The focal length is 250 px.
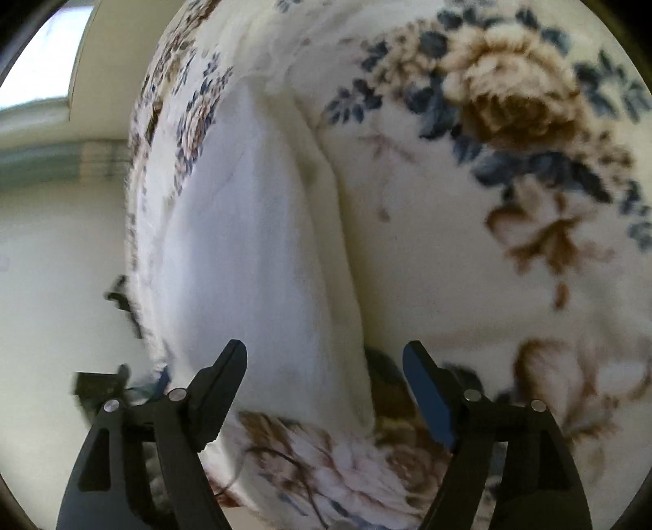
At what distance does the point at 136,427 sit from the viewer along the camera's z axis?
0.054 metres

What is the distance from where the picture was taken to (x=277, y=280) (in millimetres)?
148

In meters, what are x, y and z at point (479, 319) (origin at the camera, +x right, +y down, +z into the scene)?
(0.095, 0.027, 0.128)

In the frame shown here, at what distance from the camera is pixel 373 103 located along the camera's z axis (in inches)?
5.94

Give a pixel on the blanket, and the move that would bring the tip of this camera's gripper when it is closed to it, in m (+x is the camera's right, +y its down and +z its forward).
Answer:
(509, 204), offset (0.107, -0.076, -0.019)

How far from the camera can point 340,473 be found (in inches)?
7.33

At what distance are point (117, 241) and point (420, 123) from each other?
1.999 meters

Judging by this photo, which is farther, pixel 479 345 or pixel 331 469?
pixel 331 469

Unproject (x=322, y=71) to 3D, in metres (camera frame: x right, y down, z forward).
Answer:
(0.001, -0.178, 0.169)

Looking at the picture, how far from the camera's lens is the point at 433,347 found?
0.147 metres

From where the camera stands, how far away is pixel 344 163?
6.87 inches

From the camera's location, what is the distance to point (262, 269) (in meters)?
0.153

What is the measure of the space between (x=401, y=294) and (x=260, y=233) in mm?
99

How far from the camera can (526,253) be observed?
10.7 cm

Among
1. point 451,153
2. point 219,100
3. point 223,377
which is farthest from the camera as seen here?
point 219,100

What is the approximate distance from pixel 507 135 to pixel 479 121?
0.064 ft

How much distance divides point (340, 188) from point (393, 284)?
0.079 meters

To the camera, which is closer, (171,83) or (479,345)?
(479,345)
